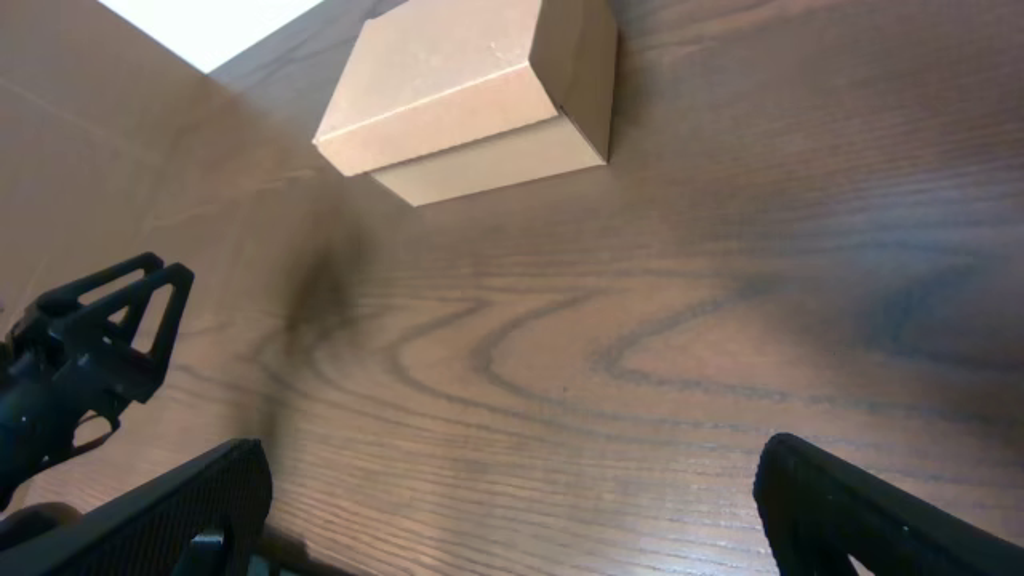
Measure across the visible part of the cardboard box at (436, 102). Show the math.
Real size ≈ 21.3 cm
Endpoints: (330, 102), (610, 102)
Size in pixels = 610 − 330 = 280 px
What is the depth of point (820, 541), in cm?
7.6
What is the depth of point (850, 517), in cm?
6.9
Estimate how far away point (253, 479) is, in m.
0.092
